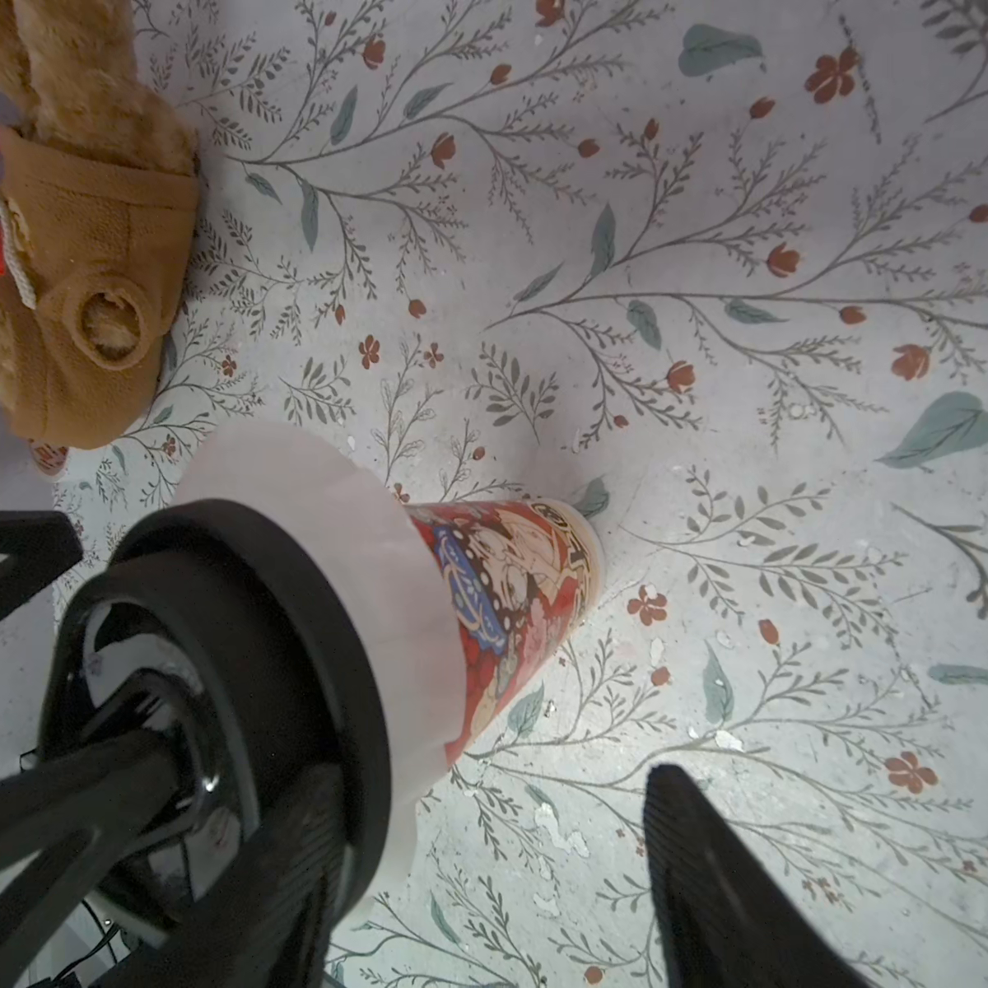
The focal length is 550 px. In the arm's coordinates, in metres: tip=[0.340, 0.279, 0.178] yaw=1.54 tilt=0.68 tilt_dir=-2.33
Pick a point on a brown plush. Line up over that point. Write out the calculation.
Brown plush: at (96, 187)
Where the gripper would land: (696, 602)
Gap right in the picture ≈ -0.319 m
Gap up in the picture ≈ 0.202 m
Picture right, in the arm's axes = (cos(yaw), sin(yaw)) = (cos(1.54), sin(1.54)) = (0.031, 1.000)
Picture up, in the arm's axes = (-sin(yaw), cos(yaw)) = (-1.000, 0.031)
Move = gap right × picture right + gap up × picture up = -0.319 × (0.031, 1.000) + 0.202 × (-1.000, 0.031) = (-0.212, -0.313) m
New position = tip + move = (0.340, 0.279) + (-0.212, -0.313) = (0.128, -0.034) m
Length of the move = √((-0.212)² + (-0.313)²) = 0.378 m
Lined up before moving (within 0.02 m)? 0.378 ≥ 0.02, so no
